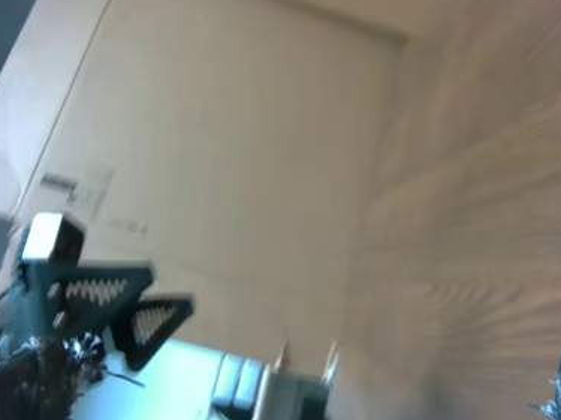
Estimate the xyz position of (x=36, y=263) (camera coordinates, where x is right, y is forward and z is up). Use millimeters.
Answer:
(-165, 347, -36)

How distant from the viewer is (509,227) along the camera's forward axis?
40.4 centimetres

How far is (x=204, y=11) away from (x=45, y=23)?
0.344m

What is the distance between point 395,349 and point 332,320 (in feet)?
1.257

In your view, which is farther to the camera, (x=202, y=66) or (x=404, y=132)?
(x=202, y=66)

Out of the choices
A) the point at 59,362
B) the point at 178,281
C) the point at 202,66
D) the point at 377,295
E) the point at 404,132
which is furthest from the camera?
the point at 202,66

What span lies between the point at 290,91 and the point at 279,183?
211mm

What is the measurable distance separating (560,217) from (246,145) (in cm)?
77.7

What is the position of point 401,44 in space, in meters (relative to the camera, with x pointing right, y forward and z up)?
(0.278, 1.073, 0.380)

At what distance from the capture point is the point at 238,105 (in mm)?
1063

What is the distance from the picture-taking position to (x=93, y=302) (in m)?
0.360

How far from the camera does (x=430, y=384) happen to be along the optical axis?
1.610 feet

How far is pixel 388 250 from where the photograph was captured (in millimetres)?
763

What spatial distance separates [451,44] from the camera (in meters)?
0.702

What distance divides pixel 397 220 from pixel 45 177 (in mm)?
712

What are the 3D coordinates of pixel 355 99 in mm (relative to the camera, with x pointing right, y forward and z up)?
(172, 1086, 252)

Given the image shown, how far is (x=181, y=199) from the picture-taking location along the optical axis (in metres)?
1.020

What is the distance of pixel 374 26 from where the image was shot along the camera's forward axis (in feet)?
3.410

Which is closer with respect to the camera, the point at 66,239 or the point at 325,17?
the point at 66,239

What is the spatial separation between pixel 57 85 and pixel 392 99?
717 millimetres

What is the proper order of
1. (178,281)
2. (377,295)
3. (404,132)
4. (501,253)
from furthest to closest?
(178,281)
(404,132)
(377,295)
(501,253)

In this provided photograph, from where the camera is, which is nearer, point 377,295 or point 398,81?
point 377,295

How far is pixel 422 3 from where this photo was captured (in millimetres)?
908
